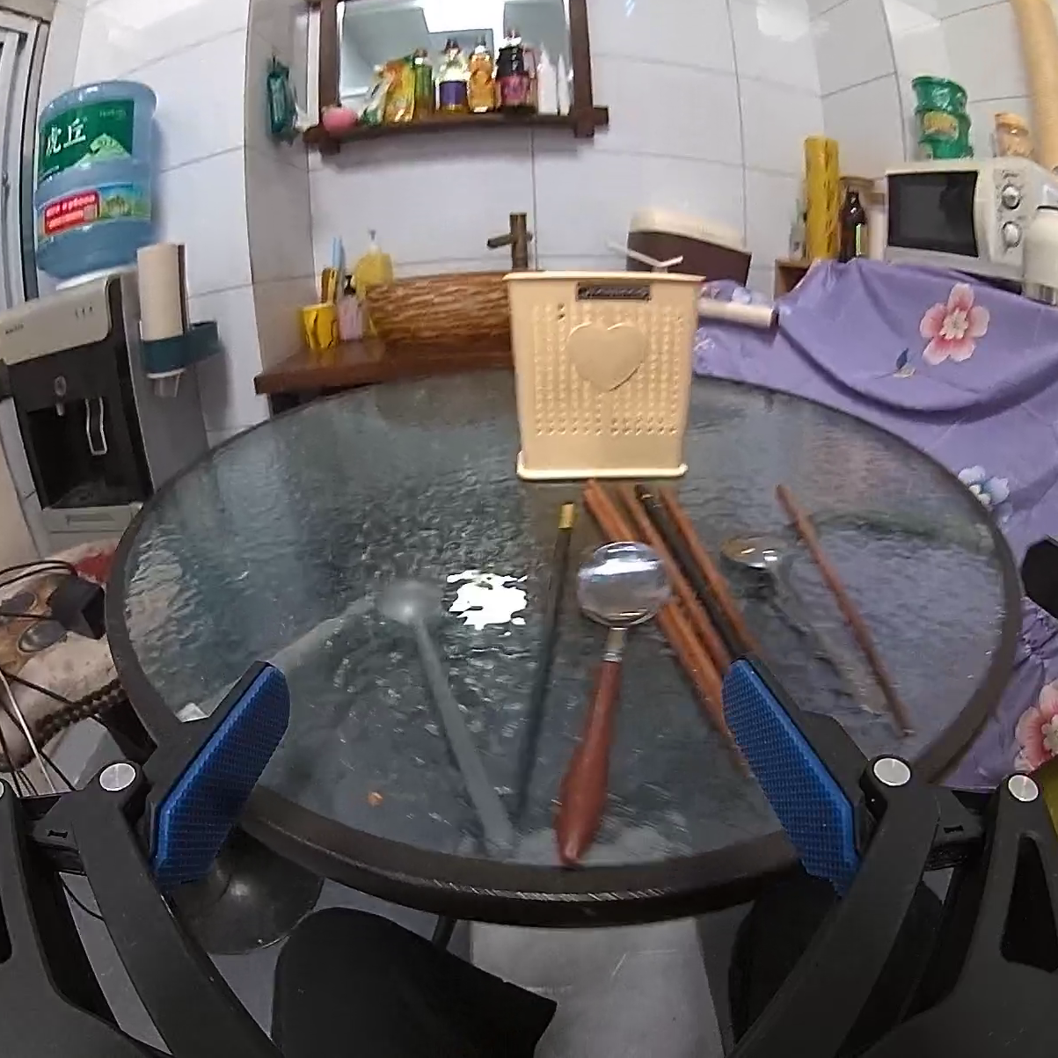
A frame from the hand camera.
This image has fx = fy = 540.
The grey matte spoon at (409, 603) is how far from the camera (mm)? About 280 mm
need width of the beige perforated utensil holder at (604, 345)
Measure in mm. About 130 mm
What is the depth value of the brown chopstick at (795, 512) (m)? About 0.348 m
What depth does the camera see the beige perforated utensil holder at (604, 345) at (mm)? About 368 mm
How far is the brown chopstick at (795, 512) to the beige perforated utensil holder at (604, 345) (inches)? About 7.2 in
